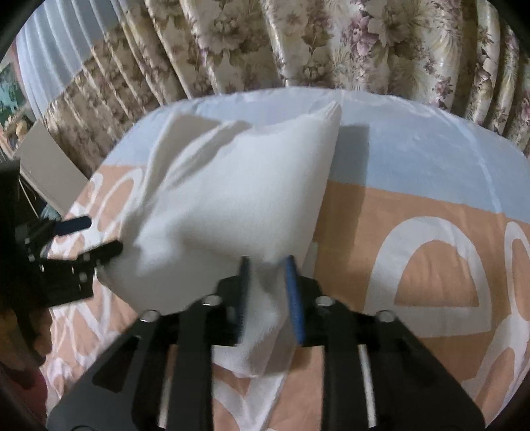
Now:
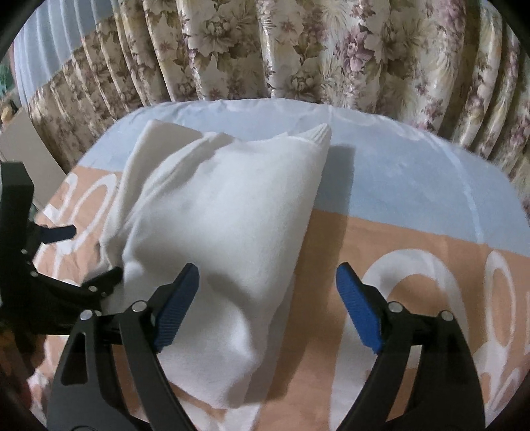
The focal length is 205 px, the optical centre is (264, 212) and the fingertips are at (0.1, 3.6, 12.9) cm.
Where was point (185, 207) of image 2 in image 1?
[208, 183]
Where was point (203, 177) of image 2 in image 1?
[223, 159]
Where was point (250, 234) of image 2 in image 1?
[268, 206]
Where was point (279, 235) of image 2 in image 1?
[296, 205]
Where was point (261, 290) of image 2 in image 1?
[281, 258]
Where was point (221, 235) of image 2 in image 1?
[240, 210]
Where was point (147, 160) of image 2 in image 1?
[170, 147]
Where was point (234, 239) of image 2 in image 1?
[254, 212]
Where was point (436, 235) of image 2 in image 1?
[453, 203]
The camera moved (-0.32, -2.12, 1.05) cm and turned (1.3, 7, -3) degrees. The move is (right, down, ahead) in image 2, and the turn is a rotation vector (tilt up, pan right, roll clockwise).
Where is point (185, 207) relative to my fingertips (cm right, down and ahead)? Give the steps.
In image 1: (208, 183)
Lens distortion: small
Without the rotation = (208, 183) rotated by (-1.3, -7, 3) degrees = (182, 183)
Disparity in y = 183 - 207 = -24 px
Pixels from centre = 183 - 212 = -29 px
Depth = (focal length * move down - pixels from centre * move ahead) / disparity = (205 * (-2.12) - (-29) * 1.05) / (-24) = (-434.6 - (-30.45)) / (-24) = -404.15 / (-24) = 16.8 cm
Right of the camera ≈ -6.9 cm
Down from the camera ≈ -0.5 cm
From the fingertips = (right, down, depth) - fingertips = (-6.9, -0.5, 16.8) - (0.1, 3.6, 12.9) = (-7.0, -4.1, 3.9) cm
Would closing now pinch that exact spot? no
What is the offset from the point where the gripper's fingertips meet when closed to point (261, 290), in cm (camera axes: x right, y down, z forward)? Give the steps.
In image 1: (281, 258)
Lens distortion: too large to triangulate
Depth ≈ 12.2 cm
Right of the camera ≈ -0.2 cm
Down from the camera ≈ 4.9 cm
From the fingertips = (right, down, depth) - fingertips = (-0.2, 4.9, 12.2) - (0.1, 3.6, 12.9) = (-0.3, 1.3, -0.7) cm
Would closing now pinch that exact spot? maybe
